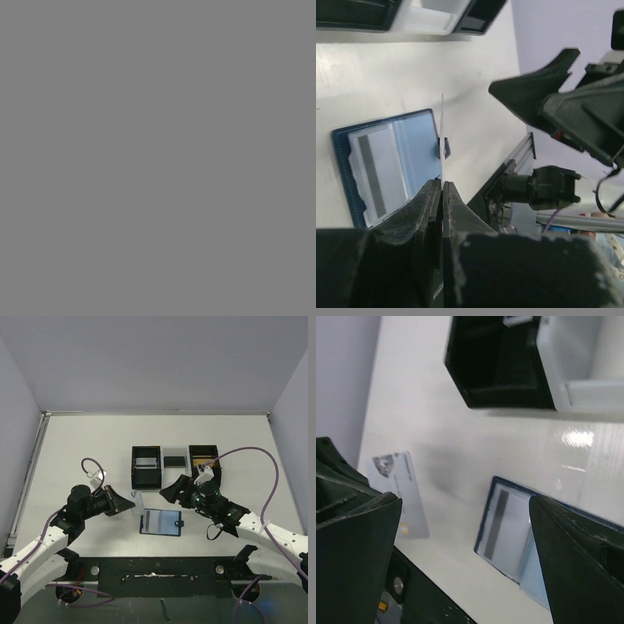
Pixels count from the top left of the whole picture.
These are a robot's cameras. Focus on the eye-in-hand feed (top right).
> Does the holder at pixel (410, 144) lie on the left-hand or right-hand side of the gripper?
left
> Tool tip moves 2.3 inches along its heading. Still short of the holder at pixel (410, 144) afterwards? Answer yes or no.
yes
